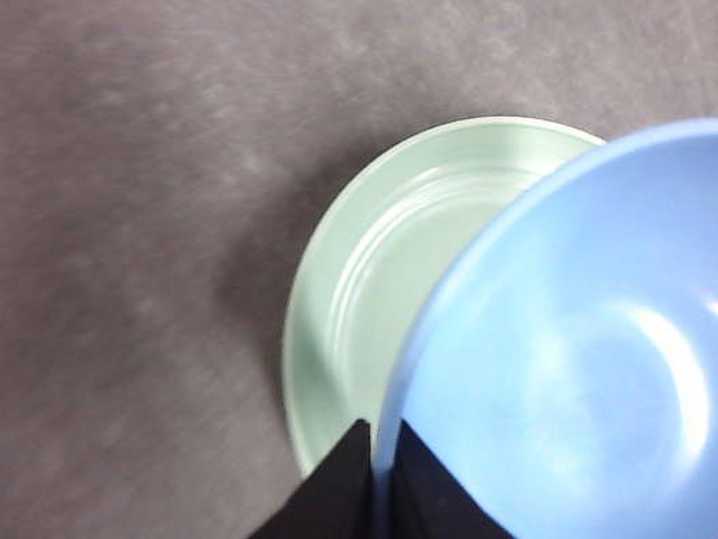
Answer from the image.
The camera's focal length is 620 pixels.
The distance from the surface at 580,176 to the surface at 307,322 is 13.1 cm.
The surface at 307,322 lies at roughly 22.5 cm from the camera.
In terms of distance to the camera, between the surface at 387,347 and the surface at 685,510 the larger belongs to the surface at 387,347.
The surface at 580,176 has a depth from the camera of 11.3 cm.
Seen from the camera, of the surface at 167,292 and the surface at 714,397 the further one is the surface at 167,292.
Measured from the camera, the surface at 689,170 is 12.6 cm away.
